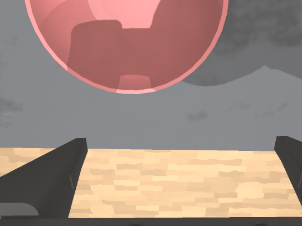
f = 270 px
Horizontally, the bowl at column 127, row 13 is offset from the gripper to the left.
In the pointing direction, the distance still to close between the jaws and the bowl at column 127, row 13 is 0.10 m.
